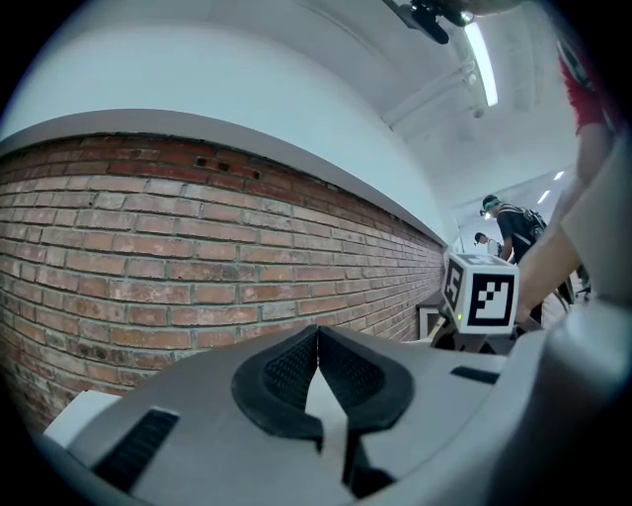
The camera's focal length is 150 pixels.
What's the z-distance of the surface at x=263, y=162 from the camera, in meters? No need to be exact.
I'd estimate 0.52 m.
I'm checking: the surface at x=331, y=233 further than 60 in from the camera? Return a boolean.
false
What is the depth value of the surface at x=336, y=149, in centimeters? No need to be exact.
Close to 59 cm.
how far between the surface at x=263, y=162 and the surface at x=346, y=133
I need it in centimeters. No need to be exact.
Straight line: 52 cm.
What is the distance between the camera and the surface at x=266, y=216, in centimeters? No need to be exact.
That's 49 cm.
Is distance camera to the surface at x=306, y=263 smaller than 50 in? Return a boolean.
true
